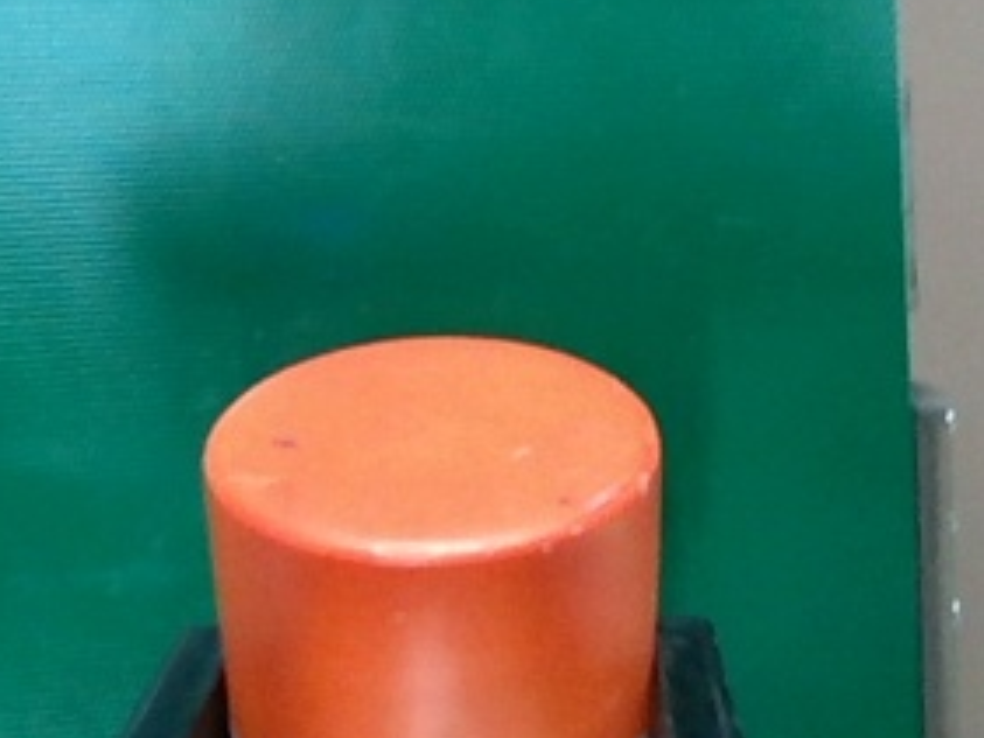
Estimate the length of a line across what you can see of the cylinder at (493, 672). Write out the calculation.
True span ≈ 4.2 cm
Edge pixels: (226, 682), (660, 666)
Span in pixels = √((660 − 226)² + (682 − 666)²) = 434 px
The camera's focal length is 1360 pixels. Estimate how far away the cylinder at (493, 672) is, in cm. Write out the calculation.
Depth = focal length × true span ÷ span in pixels = 1360 × 4.2 ÷ 434 = 13.2 cm
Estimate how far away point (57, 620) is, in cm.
17.6
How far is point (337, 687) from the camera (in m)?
0.12
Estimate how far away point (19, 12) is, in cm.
17.4
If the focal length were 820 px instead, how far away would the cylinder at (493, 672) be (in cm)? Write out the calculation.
Depth = focal length × true span ÷ span in pixels = 820 × 4.2 ÷ 434 = 7.9 cm
